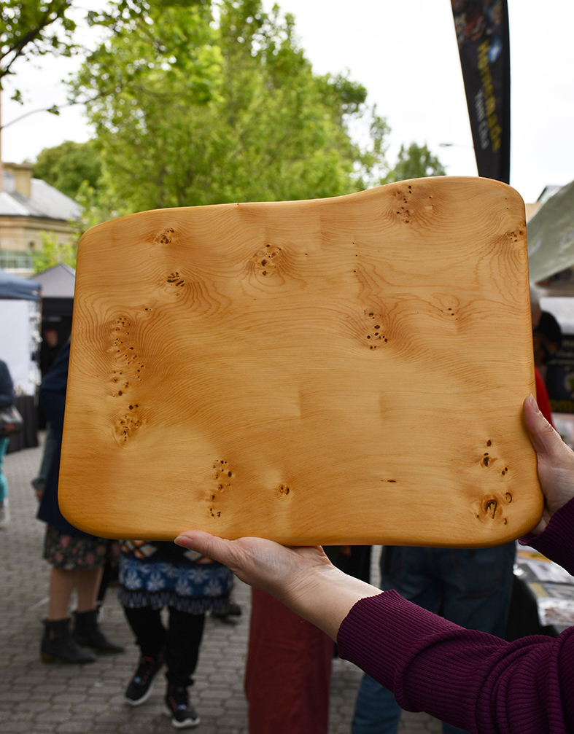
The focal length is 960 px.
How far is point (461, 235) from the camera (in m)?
2.039
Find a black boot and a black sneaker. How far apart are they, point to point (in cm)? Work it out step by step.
Black boot: pixel (62, 644), depth ≈ 380.8 cm
Black sneaker: pixel (143, 680), depth ≈ 352.4 cm
Difference across the image ≈ 36.7 cm
Depth difference = 380.8 - 352.4 = 28.4 cm
Distance = √(difference across the image² + depth difference²) = √(36.7² + 28.4²) = 46.4 cm
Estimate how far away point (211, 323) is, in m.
2.061
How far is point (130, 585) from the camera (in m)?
3.271
